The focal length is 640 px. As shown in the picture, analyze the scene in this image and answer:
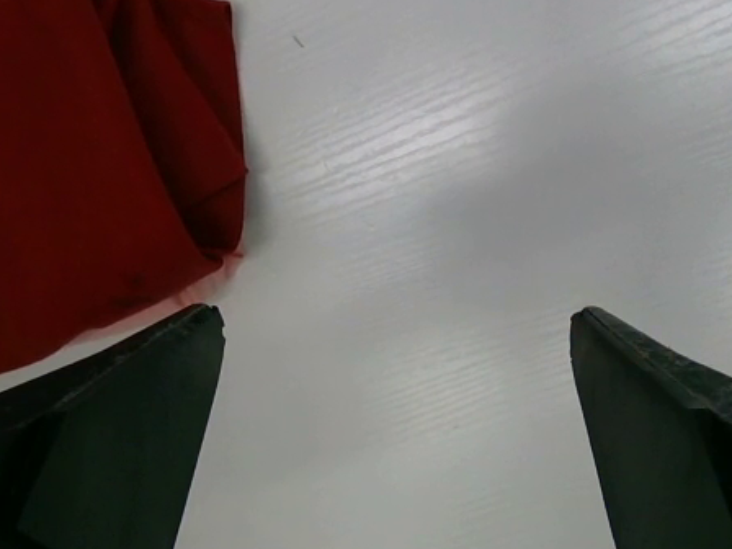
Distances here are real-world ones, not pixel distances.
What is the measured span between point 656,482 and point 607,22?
0.748 ft

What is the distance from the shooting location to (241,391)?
343 mm

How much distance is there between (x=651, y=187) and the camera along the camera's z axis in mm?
274

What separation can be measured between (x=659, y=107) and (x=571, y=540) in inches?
8.46

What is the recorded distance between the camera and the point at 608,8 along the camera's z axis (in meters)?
0.262

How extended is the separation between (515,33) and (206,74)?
0.142 metres

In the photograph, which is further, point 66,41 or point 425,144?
point 425,144

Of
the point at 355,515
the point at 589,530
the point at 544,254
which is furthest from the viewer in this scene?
the point at 355,515

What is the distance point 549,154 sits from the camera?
28.1 centimetres

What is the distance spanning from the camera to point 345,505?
344 mm

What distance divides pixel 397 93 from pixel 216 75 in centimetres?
8.5

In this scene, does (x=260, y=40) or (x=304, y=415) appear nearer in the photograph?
(x=260, y=40)

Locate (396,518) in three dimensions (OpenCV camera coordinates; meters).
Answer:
(0.016, 0.127, 0.339)

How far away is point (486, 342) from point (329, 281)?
0.269ft

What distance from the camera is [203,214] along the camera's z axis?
0.293 metres

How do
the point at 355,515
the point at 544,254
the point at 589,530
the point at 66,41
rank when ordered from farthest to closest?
the point at 355,515
the point at 589,530
the point at 544,254
the point at 66,41

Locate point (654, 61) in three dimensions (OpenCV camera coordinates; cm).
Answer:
(12.4, -9.2, 26.2)

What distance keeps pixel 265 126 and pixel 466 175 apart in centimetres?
9.9

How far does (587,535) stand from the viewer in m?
0.317

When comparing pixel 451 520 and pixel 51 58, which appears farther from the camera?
pixel 451 520

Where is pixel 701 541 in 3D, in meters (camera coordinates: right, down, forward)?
(0.042, 0.034, 0.078)

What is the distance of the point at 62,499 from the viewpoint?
0.089 metres

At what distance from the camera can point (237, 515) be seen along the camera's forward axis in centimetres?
36.0
